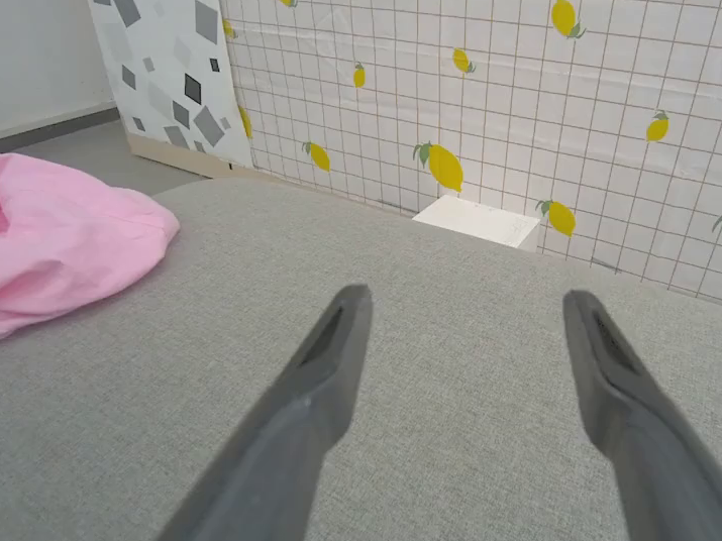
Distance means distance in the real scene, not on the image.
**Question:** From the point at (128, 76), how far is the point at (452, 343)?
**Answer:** 1495 millimetres

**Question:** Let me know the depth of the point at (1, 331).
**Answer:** 365 millimetres

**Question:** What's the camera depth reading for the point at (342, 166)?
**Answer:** 1178 millimetres

